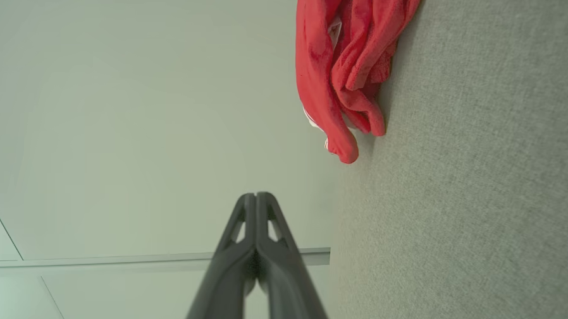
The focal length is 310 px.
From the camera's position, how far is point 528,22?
0.138m

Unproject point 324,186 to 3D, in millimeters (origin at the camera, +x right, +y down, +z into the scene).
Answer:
(104, 69, 822)

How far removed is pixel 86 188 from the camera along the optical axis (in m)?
0.736

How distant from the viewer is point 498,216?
155 mm

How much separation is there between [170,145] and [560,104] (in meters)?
0.700

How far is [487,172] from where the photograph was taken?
159 mm

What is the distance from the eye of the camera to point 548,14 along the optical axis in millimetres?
130

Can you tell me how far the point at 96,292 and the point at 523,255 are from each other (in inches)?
42.49

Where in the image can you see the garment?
(351, 40)

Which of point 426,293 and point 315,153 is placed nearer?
point 426,293

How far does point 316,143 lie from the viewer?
0.772 metres

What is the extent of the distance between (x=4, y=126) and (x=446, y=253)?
2.788ft

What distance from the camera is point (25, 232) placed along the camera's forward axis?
29.71 inches

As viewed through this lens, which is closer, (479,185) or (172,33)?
(479,185)

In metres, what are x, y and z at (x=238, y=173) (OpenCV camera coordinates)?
(-0.115, 0.035, 0.781)

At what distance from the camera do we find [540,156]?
0.136 m

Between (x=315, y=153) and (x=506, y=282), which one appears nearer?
(x=506, y=282)

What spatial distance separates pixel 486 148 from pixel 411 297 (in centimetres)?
11.9
